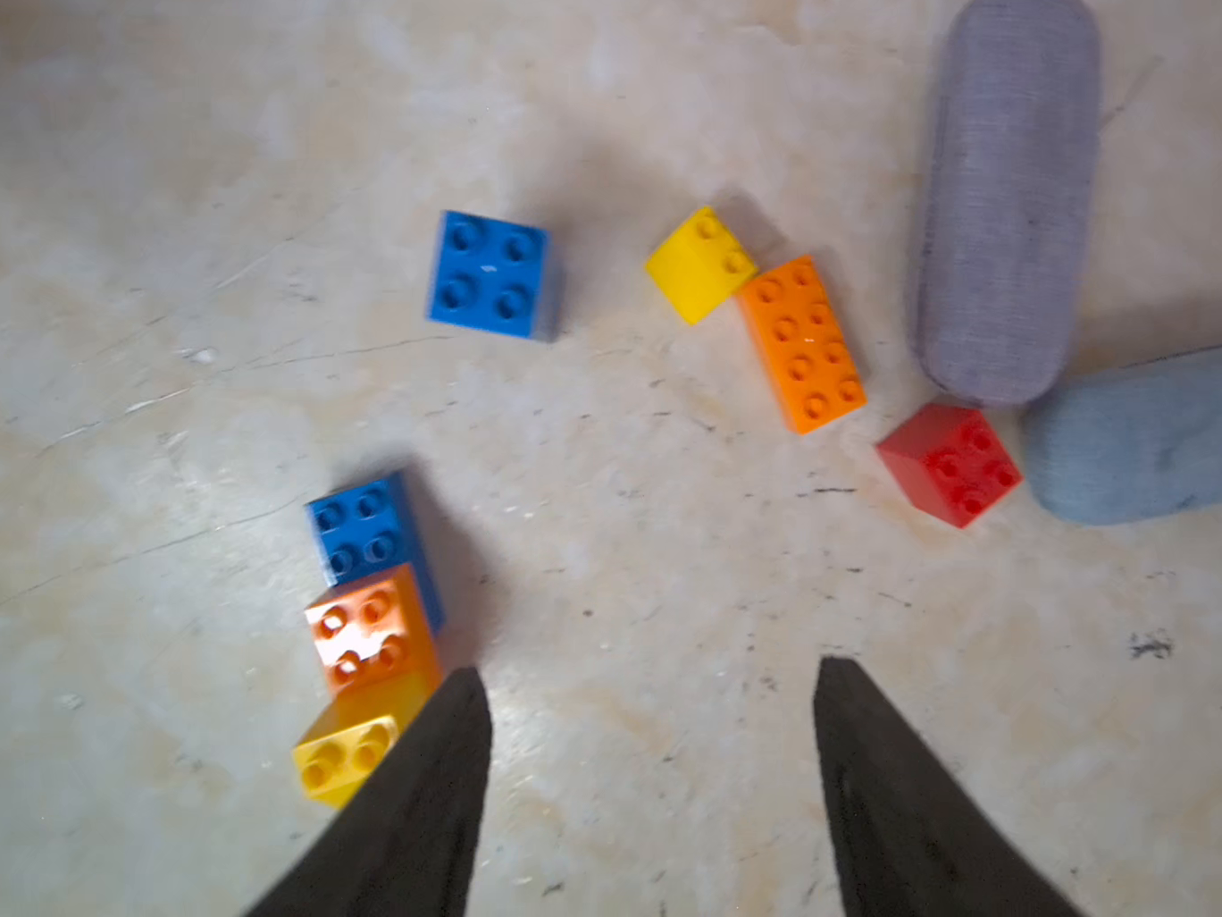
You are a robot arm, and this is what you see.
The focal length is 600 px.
2 cm: is the yellow brick at 699,264 wider than that? (yes/no)

Yes.

If I'm looking through this camera, how far away is the red brick at 950,463 in centimeters? Answer in a sentence.

From where the picture was taken, the red brick at 950,463 is about 23.5 cm away.

How much distance lies between the yellow brick at 699,264 and the red brick at 950,463, point to point in centimeters? Answer in a sentence.

Going straight from the yellow brick at 699,264 to the red brick at 950,463 covers 12.2 cm.

Depth of the yellow brick at 699,264 from the viewer in centimeters? Answer in a sentence.

The distance from the camera to the yellow brick at 699,264 comes out to 23.6 cm.

Please tell me the depth of the orange brick at 803,342 as seen from the camera. (Unit: centimeters) Answer in a sentence.

The scene depth at the orange brick at 803,342 is 25.0 cm.

